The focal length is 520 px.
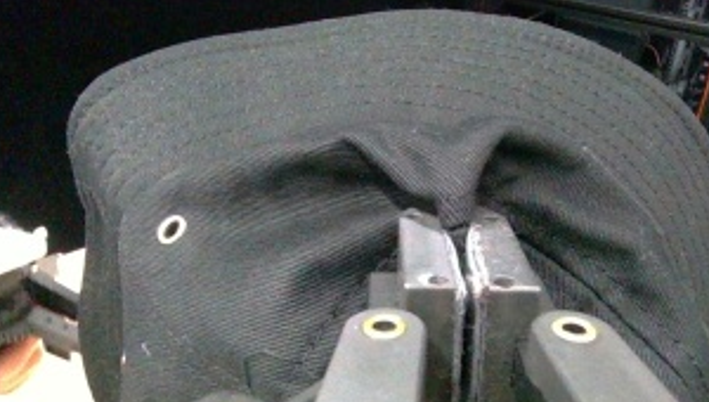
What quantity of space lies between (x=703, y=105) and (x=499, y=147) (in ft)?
6.320

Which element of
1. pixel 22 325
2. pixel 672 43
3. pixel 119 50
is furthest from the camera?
pixel 672 43

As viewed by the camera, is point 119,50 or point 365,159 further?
point 119,50

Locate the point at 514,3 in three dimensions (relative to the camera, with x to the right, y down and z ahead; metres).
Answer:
(0.451, -0.556, 1.417)

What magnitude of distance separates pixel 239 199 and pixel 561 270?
0.070m

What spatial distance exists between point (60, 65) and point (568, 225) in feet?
3.897

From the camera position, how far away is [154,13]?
1123 millimetres

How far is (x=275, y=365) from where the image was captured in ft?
0.305

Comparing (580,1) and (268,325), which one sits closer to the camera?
(268,325)

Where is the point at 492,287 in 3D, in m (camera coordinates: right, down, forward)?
(0.021, 0.013, 0.077)

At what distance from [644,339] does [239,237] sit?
0.270ft

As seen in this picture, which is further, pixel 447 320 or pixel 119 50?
pixel 119 50

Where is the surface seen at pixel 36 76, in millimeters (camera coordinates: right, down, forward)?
(-622, -244, 1061)

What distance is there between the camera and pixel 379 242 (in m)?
0.104

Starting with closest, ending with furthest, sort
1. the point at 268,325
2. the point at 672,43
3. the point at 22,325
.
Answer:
the point at 268,325
the point at 22,325
the point at 672,43

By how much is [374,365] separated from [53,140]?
124.0 cm

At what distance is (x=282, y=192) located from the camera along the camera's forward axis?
0.113 meters

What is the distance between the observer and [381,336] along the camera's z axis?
0.069 m

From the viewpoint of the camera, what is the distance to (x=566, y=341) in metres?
0.066

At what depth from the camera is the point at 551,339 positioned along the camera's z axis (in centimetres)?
6.7

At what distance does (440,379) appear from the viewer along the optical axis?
81 millimetres

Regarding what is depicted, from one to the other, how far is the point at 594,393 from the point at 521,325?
0.066 feet

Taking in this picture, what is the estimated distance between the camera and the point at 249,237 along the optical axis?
0.109 m
